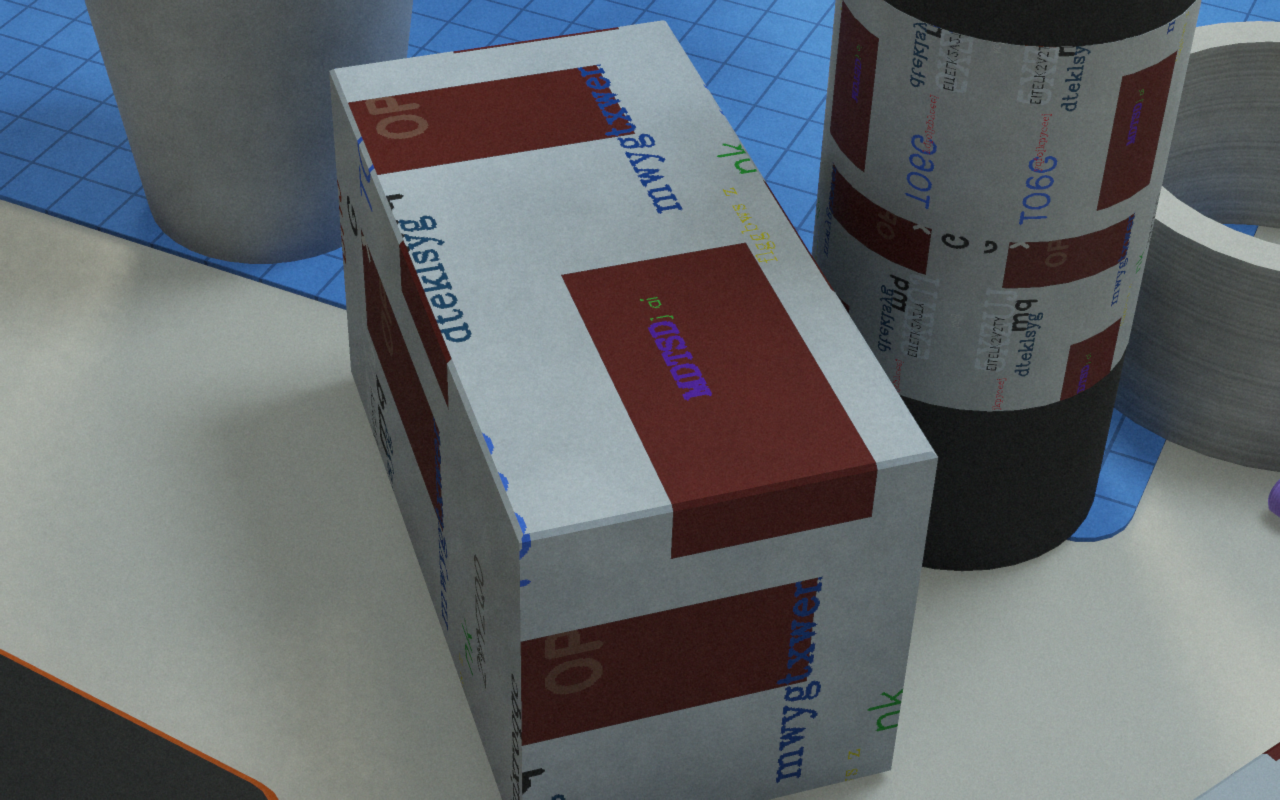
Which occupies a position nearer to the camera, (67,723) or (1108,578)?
(67,723)

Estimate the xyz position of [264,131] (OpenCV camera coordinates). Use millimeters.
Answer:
(-77, -55, 468)

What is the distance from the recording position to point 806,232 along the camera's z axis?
0.51 meters

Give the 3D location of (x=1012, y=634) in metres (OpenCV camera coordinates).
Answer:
(0.069, 0.043, 0.420)

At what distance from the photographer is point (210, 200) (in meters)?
0.48

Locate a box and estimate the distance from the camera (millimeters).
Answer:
(625, 425), 347 millimeters

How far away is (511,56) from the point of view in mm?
425

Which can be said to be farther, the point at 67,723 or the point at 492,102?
the point at 492,102

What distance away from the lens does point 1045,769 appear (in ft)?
1.30

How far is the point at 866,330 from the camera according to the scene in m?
0.40

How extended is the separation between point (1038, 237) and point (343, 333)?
0.16m

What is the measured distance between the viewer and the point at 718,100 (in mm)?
550

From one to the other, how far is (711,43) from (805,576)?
0.25 meters

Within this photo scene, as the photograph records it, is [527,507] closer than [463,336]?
Yes

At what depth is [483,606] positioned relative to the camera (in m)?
0.37

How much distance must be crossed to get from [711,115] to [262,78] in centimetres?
10.1

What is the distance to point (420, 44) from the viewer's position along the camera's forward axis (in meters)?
0.57

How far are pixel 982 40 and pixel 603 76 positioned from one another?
0.290 feet
